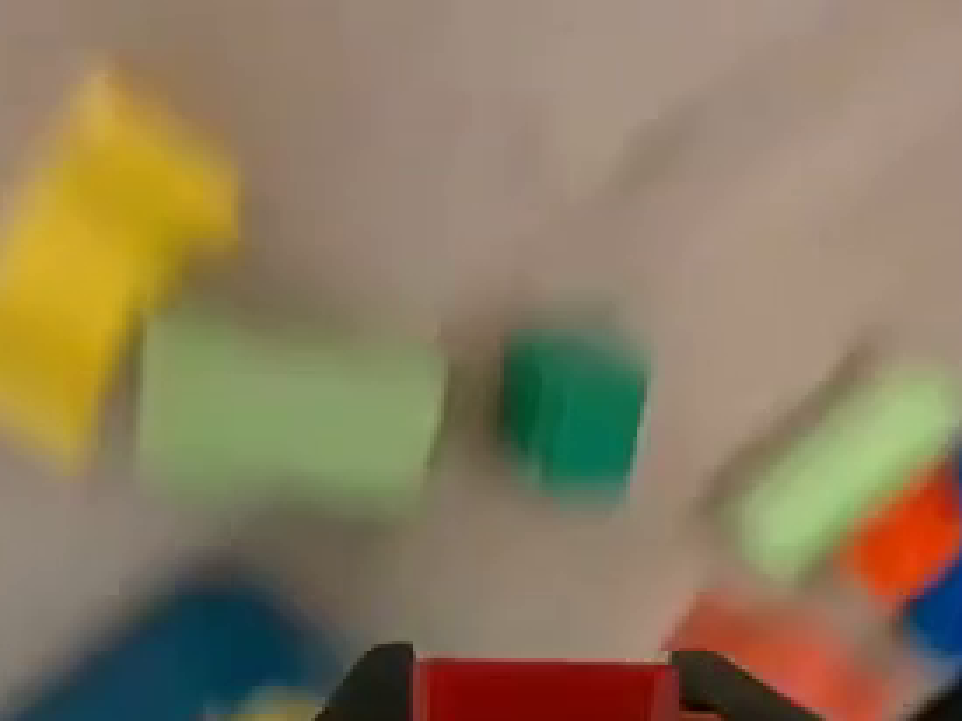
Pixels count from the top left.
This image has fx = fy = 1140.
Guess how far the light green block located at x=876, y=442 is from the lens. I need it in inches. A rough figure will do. 11 inches
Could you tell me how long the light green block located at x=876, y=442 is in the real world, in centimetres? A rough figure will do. 7 centimetres
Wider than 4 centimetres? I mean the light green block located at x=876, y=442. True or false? false
